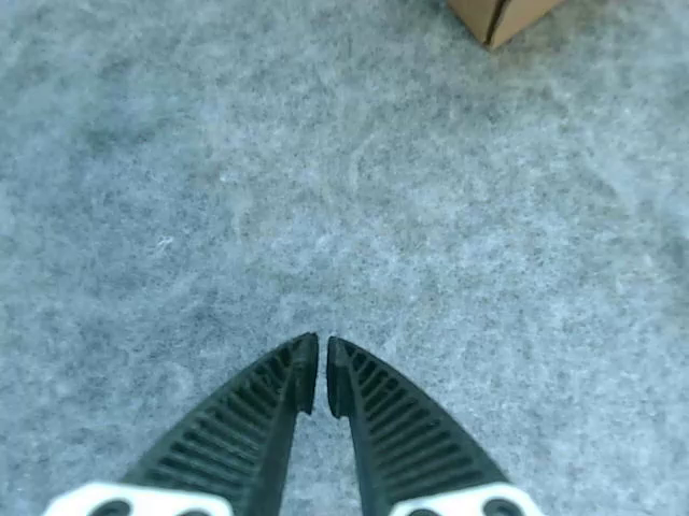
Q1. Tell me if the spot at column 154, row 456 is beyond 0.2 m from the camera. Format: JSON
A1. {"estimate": false}

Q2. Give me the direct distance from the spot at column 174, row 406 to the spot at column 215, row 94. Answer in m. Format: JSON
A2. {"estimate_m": 0.095}

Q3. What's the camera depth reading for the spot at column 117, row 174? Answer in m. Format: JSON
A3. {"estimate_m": 0.152}

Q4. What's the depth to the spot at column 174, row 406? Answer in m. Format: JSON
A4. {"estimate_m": 0.140}

